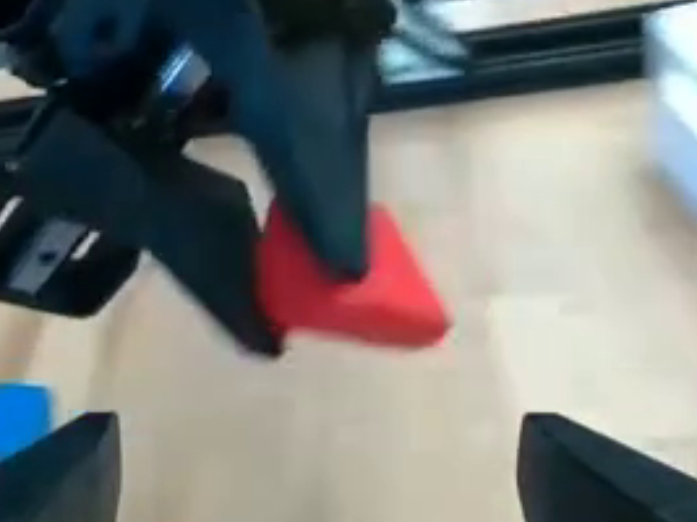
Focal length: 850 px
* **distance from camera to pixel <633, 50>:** 23.4in
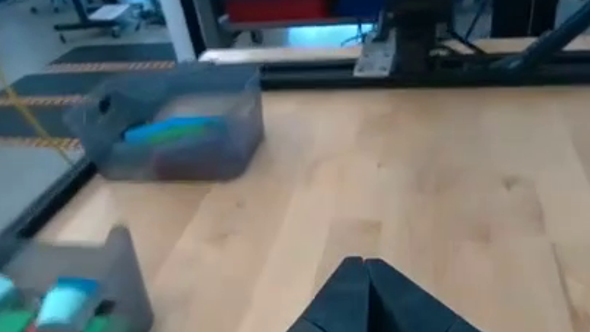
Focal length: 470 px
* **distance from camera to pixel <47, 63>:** 150.0in
